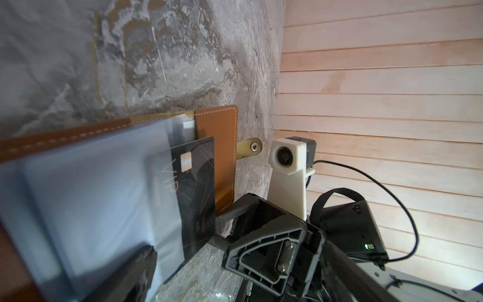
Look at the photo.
Question: If the robot finishes with the black card at (193, 183) and moves on to the plastic sleeve at (104, 183), is its sideways motion in the image to the left or right?
A) left B) right
Answer: A

Question: If a scanner bar swept this photo starting at its right side, which would it pass over later, the plastic sleeve at (104, 183) or the black card at (193, 183)?
A) the plastic sleeve B) the black card
Answer: A

